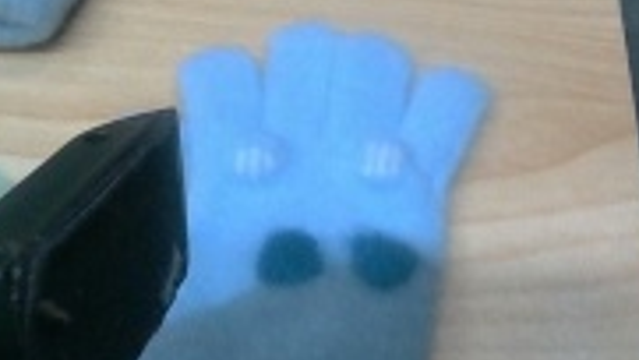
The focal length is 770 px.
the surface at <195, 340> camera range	15 centimeters.
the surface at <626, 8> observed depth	103 centimeters.
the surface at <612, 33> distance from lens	20 centimeters.
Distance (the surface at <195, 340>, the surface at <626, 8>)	103 centimeters.
